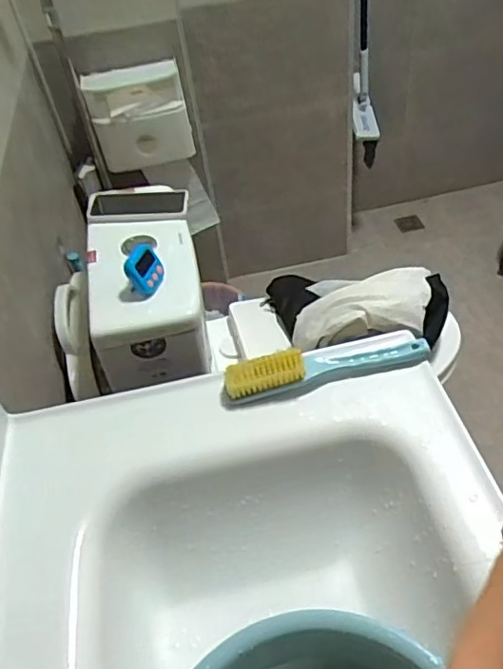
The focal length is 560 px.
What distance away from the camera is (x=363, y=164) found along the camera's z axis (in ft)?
6.84

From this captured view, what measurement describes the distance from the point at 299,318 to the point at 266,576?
0.60 m

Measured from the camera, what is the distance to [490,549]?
18.42 inches

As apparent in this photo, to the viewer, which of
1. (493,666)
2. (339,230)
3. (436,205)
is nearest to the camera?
(493,666)

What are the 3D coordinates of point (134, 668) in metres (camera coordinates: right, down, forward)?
(-0.116, 0.333, 0.557)

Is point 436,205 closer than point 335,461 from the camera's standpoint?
No

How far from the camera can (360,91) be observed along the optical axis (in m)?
1.97

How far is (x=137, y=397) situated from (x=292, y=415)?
0.573 feet

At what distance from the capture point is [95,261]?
874 mm

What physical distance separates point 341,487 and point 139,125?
3.542 ft

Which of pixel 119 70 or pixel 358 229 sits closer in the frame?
pixel 119 70

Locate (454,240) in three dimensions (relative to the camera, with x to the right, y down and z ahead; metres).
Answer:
(0.793, -0.364, 2.170)

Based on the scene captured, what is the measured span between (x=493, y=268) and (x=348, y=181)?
617mm

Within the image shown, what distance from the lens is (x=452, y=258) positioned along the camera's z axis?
2.06 meters

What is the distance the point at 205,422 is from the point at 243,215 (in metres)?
1.29

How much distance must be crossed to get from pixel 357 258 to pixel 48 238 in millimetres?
1249

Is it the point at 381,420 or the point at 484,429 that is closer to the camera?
the point at 381,420

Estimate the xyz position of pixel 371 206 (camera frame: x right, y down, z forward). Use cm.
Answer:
(48.7, -51.8, 227.5)

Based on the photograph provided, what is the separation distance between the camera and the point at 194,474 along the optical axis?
581 millimetres

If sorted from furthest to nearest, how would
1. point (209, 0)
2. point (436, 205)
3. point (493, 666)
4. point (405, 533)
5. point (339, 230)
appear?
1. point (436, 205)
2. point (339, 230)
3. point (209, 0)
4. point (405, 533)
5. point (493, 666)

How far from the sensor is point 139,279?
2.611 feet

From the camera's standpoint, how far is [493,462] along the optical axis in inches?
56.38

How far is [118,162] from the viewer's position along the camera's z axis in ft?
4.63
